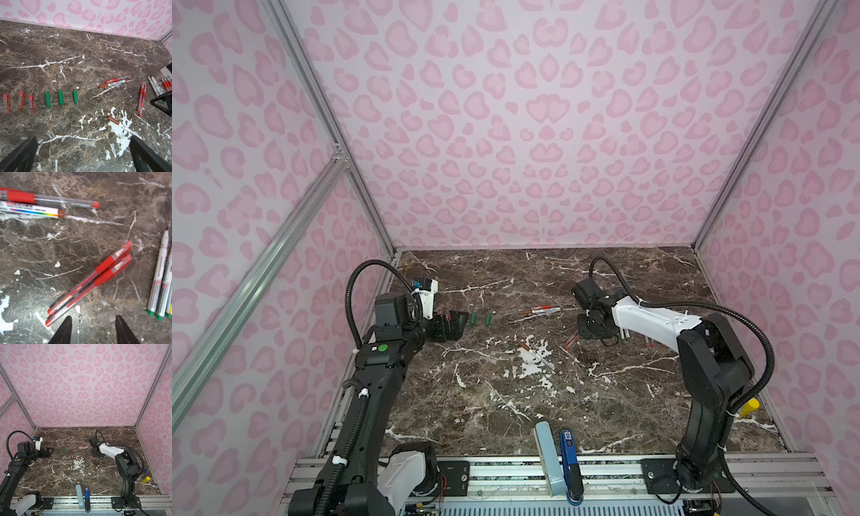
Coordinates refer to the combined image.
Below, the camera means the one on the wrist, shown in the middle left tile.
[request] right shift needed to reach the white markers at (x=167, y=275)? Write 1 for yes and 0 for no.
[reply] 1
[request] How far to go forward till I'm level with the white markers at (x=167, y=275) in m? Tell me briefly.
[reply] Still 0.063 m.
